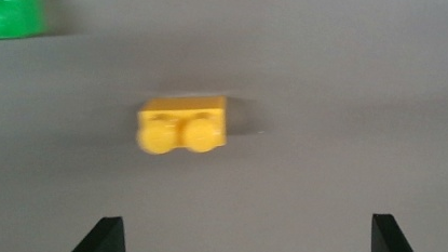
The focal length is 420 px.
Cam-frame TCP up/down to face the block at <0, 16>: up
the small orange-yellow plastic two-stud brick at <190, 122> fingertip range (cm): 16.6
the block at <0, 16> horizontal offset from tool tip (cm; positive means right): -17.9
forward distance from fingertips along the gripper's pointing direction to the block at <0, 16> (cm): 12.7
